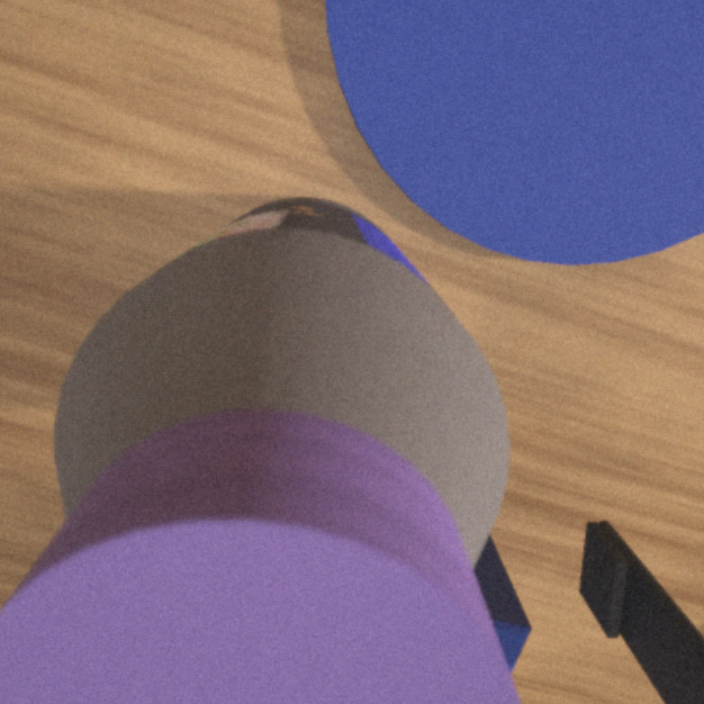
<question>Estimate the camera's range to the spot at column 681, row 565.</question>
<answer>6.1 inches</answer>
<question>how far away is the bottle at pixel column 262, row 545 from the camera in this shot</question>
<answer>1.1 inches</answer>
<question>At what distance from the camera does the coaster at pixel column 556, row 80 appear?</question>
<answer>4.6 inches</answer>
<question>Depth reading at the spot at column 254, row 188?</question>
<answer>4.8 inches</answer>
